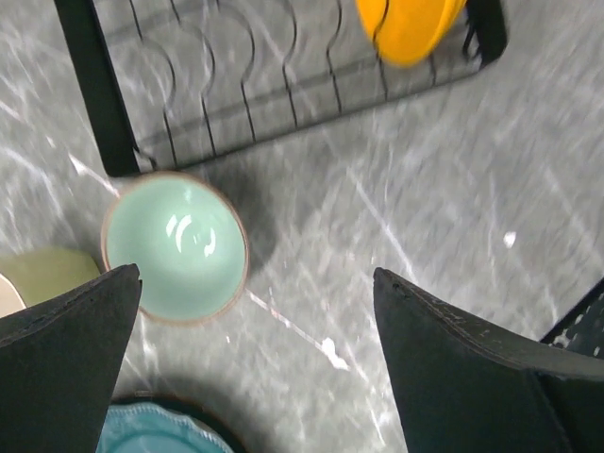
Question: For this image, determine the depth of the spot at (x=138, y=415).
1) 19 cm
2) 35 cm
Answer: 2) 35 cm

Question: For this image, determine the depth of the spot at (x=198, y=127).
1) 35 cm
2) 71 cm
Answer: 1) 35 cm

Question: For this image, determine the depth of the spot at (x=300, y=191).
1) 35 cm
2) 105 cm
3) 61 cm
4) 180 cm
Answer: 1) 35 cm

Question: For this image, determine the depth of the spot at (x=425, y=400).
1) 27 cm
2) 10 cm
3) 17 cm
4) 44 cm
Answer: 2) 10 cm

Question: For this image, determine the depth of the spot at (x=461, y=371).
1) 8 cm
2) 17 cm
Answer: 1) 8 cm

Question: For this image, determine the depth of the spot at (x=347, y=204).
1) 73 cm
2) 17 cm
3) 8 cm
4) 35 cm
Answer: 4) 35 cm

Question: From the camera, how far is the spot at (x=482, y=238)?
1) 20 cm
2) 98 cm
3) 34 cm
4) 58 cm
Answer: 3) 34 cm

